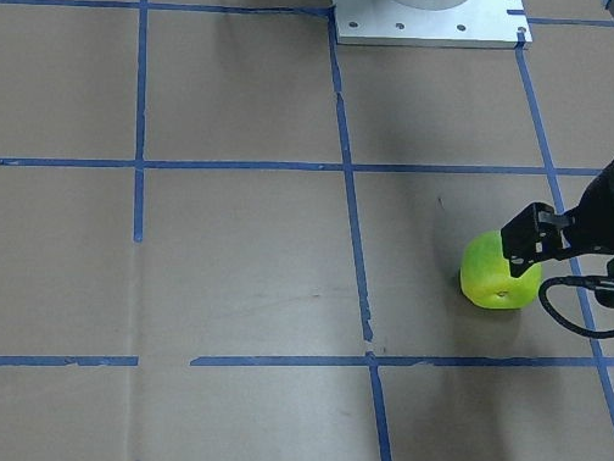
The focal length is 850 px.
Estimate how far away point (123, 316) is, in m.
0.874
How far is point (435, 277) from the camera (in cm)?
91.3
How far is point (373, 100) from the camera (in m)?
1.036
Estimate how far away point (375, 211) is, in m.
0.951
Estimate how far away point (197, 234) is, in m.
0.930
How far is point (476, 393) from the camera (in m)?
0.855
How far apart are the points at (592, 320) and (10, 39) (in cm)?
74.7
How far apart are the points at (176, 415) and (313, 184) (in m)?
0.309
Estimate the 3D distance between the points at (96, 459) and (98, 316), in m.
0.146
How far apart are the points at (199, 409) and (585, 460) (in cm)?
38.0
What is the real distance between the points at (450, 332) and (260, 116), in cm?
33.2
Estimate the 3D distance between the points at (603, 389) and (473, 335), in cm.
13.8
